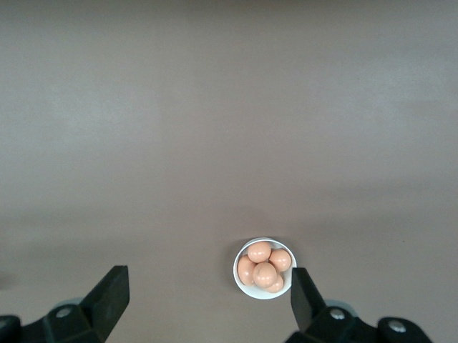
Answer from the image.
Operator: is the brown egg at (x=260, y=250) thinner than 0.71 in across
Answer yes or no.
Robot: No.
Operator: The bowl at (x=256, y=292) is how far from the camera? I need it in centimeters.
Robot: Approximately 52 cm.
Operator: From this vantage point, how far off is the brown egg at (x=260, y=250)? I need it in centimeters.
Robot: Approximately 51 cm.
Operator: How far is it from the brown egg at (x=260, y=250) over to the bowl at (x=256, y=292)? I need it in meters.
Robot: Approximately 0.09 m.
